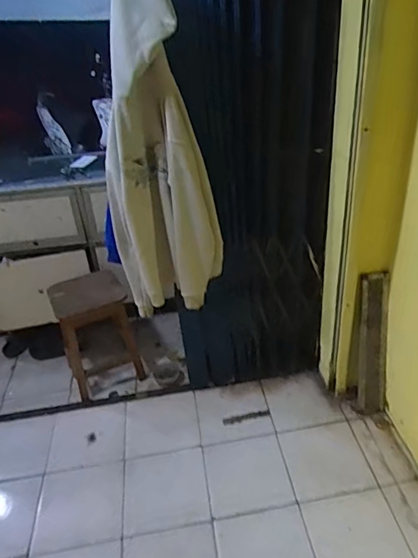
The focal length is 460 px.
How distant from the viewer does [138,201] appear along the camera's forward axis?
57.59 inches

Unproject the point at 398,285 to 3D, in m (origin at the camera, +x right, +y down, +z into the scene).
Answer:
(0.691, 0.024, 1.648)

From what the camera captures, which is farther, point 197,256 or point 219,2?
point 197,256

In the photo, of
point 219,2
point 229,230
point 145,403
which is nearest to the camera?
point 219,2

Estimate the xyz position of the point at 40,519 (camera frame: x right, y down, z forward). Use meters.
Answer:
(-0.590, 0.843, 1.664)

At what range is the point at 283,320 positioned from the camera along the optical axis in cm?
199.1

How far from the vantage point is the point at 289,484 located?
1669 mm

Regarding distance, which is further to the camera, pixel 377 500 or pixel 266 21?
pixel 377 500

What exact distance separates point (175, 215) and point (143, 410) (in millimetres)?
938

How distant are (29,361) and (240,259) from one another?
4.117 ft

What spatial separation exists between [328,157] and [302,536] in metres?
1.29

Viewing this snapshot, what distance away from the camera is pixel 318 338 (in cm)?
204.6

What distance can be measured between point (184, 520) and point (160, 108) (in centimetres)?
135.1

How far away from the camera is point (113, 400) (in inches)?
83.68

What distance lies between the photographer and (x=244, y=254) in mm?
1812

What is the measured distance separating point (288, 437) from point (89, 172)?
1.55 m

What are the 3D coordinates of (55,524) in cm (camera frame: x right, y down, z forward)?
(-52.9, 85.1, 164.4)

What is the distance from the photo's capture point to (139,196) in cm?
145.8

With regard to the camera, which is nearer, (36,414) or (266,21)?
(266,21)

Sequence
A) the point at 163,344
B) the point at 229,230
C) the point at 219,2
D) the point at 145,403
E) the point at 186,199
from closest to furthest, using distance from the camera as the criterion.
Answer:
1. the point at 219,2
2. the point at 186,199
3. the point at 229,230
4. the point at 145,403
5. the point at 163,344

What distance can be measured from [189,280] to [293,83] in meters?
0.75

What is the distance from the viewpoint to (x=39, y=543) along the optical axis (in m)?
1.59

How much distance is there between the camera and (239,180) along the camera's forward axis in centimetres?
162.9
